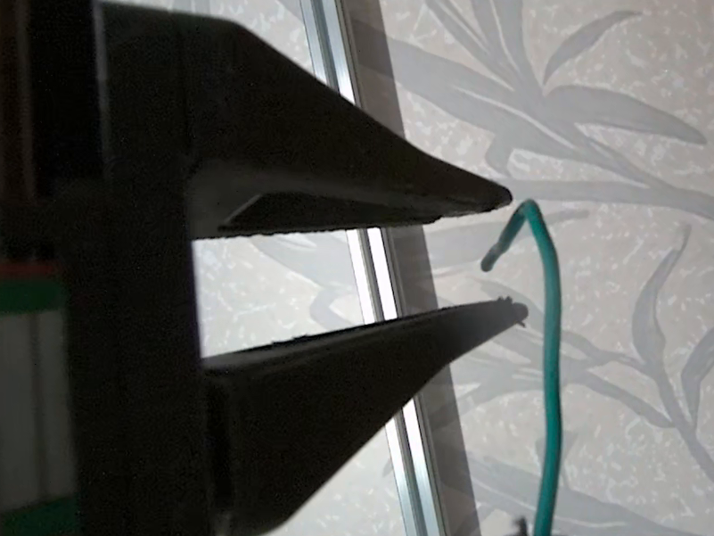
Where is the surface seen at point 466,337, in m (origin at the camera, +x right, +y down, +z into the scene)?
(0.022, 0.013, 0.120)

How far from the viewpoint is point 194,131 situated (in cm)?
9.0

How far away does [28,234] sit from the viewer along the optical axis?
0.081 m

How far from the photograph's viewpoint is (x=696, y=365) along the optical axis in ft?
1.536

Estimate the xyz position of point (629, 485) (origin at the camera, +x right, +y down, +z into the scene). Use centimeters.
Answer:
(24.0, 18.3, 50.2)

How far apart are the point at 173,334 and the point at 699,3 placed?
507mm

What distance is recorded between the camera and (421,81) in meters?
0.527

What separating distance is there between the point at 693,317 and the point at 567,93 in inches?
8.39

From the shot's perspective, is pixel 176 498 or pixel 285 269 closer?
pixel 176 498

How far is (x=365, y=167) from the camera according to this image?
0.110 meters

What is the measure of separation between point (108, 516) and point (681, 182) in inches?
19.18

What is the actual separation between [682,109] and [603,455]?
0.963ft

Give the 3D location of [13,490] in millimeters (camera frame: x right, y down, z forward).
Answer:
(-33, 21, 77)

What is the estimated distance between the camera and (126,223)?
0.275 ft

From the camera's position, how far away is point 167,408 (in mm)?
82

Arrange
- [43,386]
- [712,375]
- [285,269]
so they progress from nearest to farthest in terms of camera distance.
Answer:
[43,386] → [712,375] → [285,269]

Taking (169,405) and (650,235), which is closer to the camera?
(169,405)

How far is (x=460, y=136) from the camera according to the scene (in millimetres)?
521

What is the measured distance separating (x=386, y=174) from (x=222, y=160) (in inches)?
1.24

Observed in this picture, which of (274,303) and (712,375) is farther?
(274,303)

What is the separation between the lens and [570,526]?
1.723 feet

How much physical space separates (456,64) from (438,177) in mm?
424

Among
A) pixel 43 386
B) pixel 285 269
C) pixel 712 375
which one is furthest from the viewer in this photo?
pixel 285 269
